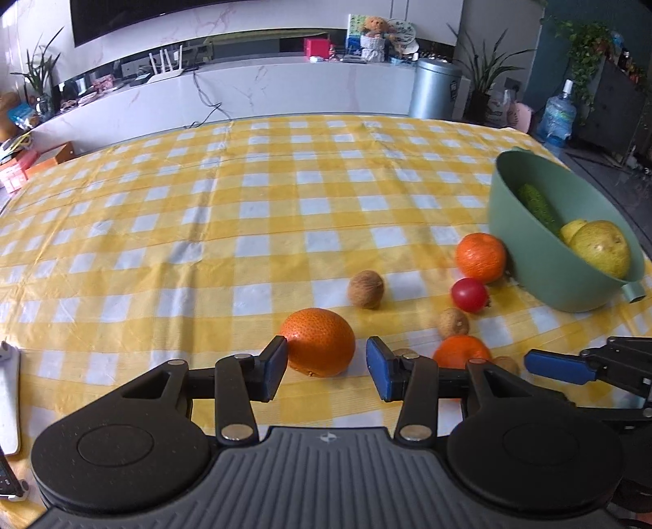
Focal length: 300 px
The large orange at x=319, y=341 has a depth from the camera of 149mm.
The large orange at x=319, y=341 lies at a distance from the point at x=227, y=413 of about 86mm.
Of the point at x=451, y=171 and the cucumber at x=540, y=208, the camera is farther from the point at x=451, y=171.
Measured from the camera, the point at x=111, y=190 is 324mm away.
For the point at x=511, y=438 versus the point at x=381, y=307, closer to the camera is the point at x=511, y=438.
